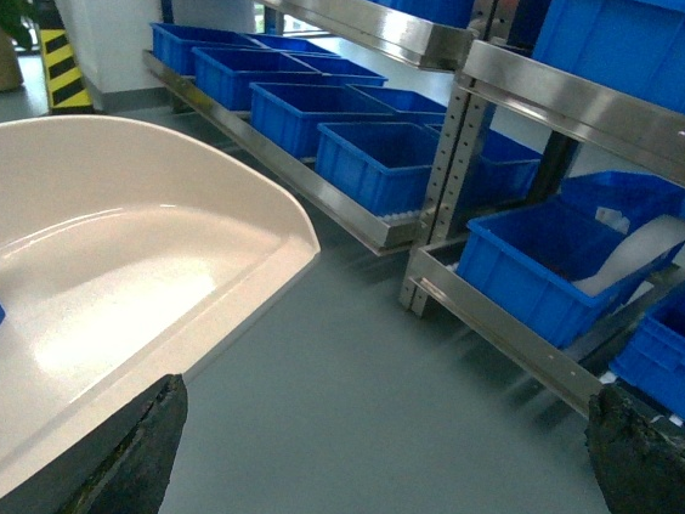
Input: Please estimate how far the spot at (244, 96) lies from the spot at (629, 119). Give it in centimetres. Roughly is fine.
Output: roughly 160 centimetres
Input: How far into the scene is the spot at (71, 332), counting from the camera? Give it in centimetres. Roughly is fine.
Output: Estimated at 24 centimetres.
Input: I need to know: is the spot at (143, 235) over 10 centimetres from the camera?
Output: yep
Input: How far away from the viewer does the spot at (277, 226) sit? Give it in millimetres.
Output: About 295 millimetres from the camera.
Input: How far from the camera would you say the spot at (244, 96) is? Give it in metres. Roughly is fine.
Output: Looks like 2.09 metres.
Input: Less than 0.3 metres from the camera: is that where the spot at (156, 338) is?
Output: yep
